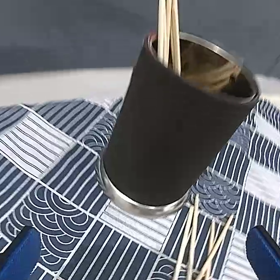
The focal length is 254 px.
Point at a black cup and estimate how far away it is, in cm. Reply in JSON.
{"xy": [176, 131], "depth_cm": 18.5}
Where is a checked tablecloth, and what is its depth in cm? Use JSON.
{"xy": [44, 152], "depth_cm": 27.4}
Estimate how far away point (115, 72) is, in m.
0.41
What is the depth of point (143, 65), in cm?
17.4
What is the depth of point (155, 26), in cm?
36.3
